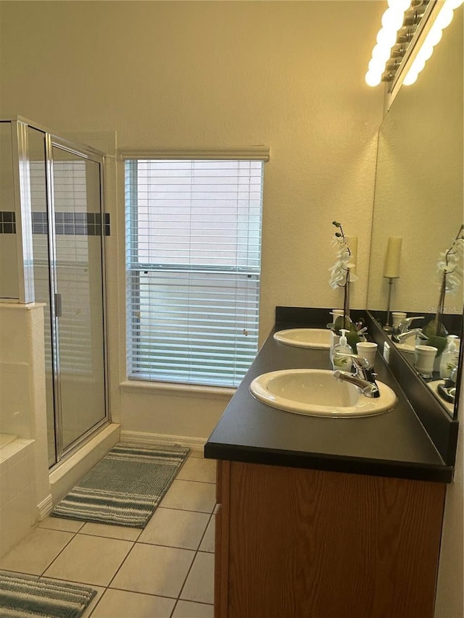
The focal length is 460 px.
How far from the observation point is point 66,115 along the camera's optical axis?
9.23 ft

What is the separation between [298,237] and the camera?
2.68 meters

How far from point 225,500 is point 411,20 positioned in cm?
172

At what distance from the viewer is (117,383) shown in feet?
9.86

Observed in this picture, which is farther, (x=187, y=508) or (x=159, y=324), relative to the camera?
(x=159, y=324)

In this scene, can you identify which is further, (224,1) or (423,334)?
(224,1)

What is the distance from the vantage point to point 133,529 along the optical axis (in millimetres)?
2113

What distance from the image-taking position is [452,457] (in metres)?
0.98

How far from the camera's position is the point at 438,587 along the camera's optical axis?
3.39ft

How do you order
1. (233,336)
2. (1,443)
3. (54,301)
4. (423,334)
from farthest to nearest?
(233,336)
(54,301)
(1,443)
(423,334)

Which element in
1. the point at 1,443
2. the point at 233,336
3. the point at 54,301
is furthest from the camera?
the point at 233,336

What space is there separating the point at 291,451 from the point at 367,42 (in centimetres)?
235

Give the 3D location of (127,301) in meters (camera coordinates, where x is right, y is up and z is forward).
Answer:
(-0.67, 0.05, 2.94)

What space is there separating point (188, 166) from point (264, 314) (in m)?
1.02

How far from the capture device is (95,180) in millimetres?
2766

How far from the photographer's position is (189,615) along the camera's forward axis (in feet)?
5.33

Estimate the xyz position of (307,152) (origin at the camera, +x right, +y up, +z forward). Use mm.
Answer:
(429, 896, 2605)

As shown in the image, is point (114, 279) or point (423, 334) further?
point (114, 279)

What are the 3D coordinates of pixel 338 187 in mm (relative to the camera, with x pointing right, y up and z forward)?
(607, 696, 2604)

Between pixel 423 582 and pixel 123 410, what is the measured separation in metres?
2.30

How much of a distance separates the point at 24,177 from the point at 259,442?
1672 millimetres

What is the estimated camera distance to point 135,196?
2859 mm

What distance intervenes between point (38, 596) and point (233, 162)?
2327 millimetres
